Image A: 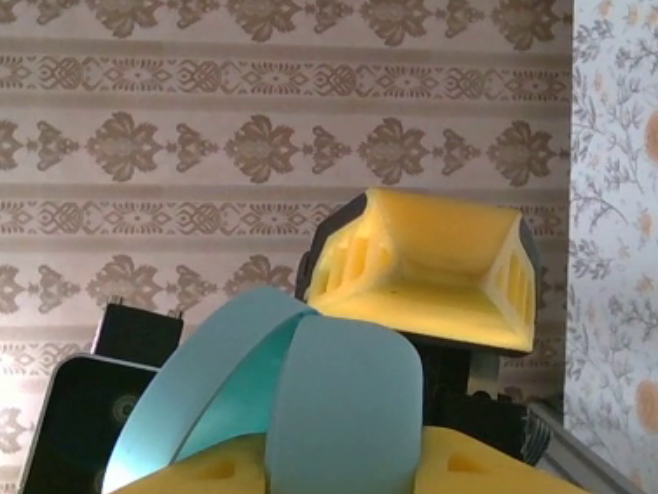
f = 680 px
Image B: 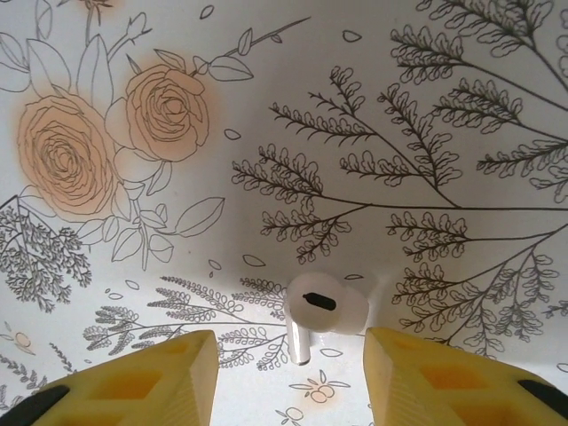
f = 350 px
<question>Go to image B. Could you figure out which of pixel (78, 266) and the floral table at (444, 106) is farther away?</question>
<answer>pixel (78, 266)</answer>
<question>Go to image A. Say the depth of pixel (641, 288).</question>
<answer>about 52.8 centimeters</answer>
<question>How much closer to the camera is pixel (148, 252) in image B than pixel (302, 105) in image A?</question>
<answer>57.2 centimeters</answer>
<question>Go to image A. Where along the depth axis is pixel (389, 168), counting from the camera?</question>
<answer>about 70.2 centimeters</answer>
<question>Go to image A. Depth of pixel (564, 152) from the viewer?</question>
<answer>about 71.8 centimeters</answer>
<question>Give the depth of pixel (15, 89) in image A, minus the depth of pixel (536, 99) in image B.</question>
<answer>58.1 centimeters</answer>
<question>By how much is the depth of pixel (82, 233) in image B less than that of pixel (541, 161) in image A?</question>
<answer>59.9 centimeters</answer>
